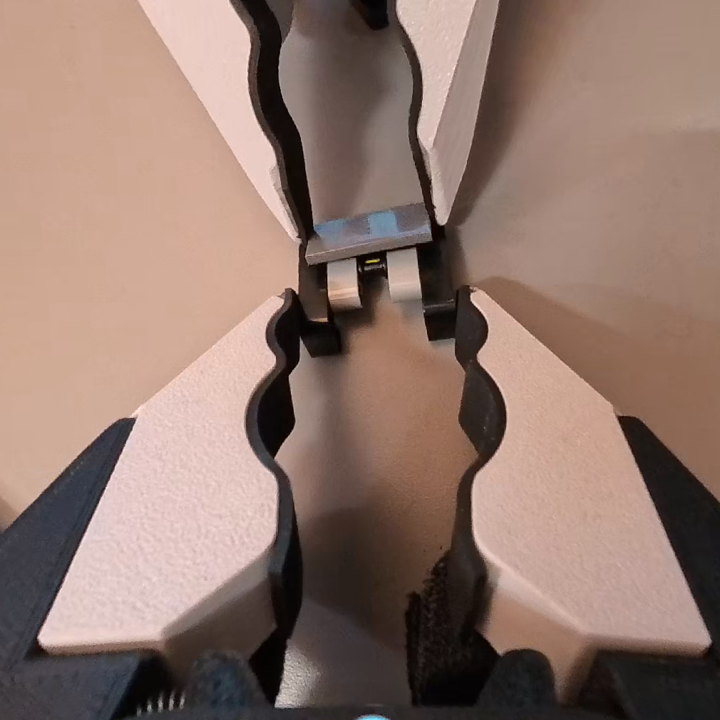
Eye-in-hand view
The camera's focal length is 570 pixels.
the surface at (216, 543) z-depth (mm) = 73
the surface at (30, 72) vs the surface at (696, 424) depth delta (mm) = 65
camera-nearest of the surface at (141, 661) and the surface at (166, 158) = surface at (141, 661)
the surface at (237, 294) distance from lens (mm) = 166
